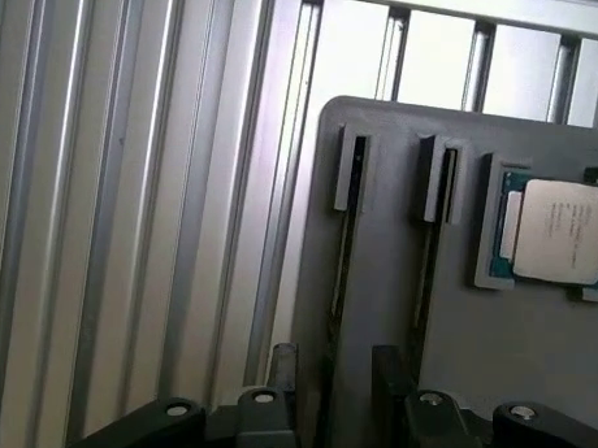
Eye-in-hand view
camera range to the square silver processor chip at pixel (x=557, y=231): 214 millimeters
the ram at pixel (x=342, y=257) ↔ the square silver processor chip at pixel (x=557, y=231) distance: 91 millimeters
straight-line distance pixel (x=360, y=174) to pixel (x=402, y=48): 66 millimeters
the ram at pixel (x=342, y=257) distance from viewpoint: 226 millimeters
camera range to pixel (x=271, y=236): 236 millimeters
lens-to-pixel (x=351, y=399) distance: 231 millimeters
